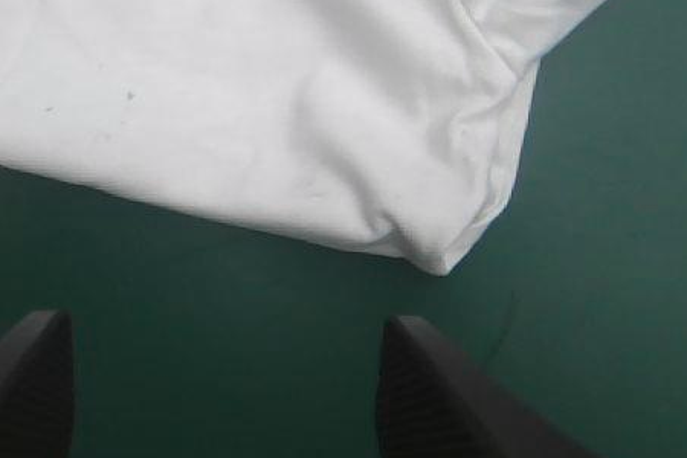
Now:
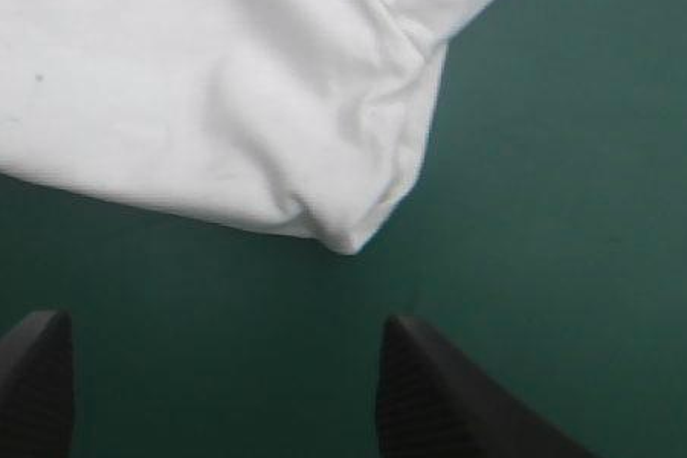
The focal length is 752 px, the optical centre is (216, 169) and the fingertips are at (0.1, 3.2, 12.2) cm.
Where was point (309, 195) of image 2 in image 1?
[399, 214]
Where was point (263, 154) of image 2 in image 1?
[352, 172]
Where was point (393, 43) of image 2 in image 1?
[483, 60]
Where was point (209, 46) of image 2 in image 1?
[296, 64]
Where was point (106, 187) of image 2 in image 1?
[195, 203]
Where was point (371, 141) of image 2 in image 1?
[463, 160]
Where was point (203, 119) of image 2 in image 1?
[291, 137]
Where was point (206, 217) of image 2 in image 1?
[294, 234]
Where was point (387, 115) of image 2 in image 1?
[478, 133]
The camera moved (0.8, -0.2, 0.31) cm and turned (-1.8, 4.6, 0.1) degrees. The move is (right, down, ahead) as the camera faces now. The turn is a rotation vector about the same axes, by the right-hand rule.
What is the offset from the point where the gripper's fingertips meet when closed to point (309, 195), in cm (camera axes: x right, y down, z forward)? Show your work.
Match in image 1: (399, 214)
Lens distortion: small
With the camera's turn undone = (399, 214) rotated by (1.8, -4.6, -0.1) degrees = (336, 190)
Parallax in x = 336 - 309 = 27 px
Pixels from centre = 336 - 216 = 120 px
Depth = (focal length * move right - pixels from centre * move ahead) / parallax = (752 * 0.8 - 120 * 0.31) / 27 = (601.6 - 37.2) / 27 = 564.4 / 27 = 20.9 cm
Right of the camera = (x - centre x) * depth / focal length = (309 - 216) * 20.9 / 752 = 2.6 cm
Down from the camera = (y - centre y) * depth / focal length = (195 - 169) * 20.9 / 752 = 0.7 cm
From the fingertips = (right, down, depth) - fingertips = (2.6, 0.7, 20.9) - (0.1, 3.2, 12.2) = (2.5, -2.5, 8.7) cm
Between the fingers? no
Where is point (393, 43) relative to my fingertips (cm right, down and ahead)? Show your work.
Match in image 1: (483, 60)
Lens distortion: small
With the camera's turn undone = (483, 60) rotated by (1.8, -4.6, -0.1) degrees = (418, 38)
Parallax in x = 418 - 393 = 25 px
Pixels from centre = 418 - 216 = 202 px
Depth = (focal length * move right - pixels from centre * move ahead) / parallax = (752 * 0.8 - 202 * 0.31) / 25 = (601.6 - 62.62) / 25 = 538.98 / 25 = 21.6 cm
Right of the camera = (x - centre x) * depth / focal length = (393 - 216) * 21.6 / 752 = 5.1 cm
Down from the camera = (y - centre y) * depth / focal length = (43 - 169) * 21.6 / 752 = -3.6 cm
From the fingertips = (right, down, depth) - fingertips = (5.1, -3.6, 21.6) - (0.1, 3.2, 12.2) = (5.0, -6.8, 9.4) cm
Between the fingers? no
